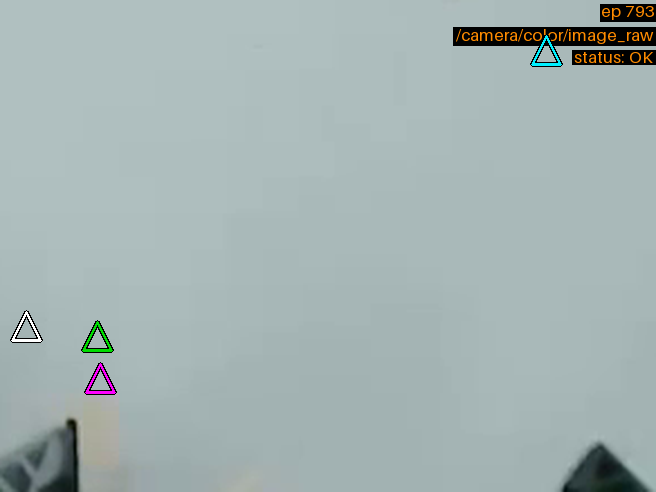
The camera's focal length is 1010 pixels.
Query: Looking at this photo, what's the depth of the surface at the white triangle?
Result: 439 mm
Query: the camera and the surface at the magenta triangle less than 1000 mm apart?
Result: Yes
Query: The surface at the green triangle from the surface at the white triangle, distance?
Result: 33 mm
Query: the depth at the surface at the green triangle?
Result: 452 mm
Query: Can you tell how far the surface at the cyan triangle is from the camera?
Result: 438 mm
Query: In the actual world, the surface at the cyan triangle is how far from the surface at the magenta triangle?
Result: 243 mm
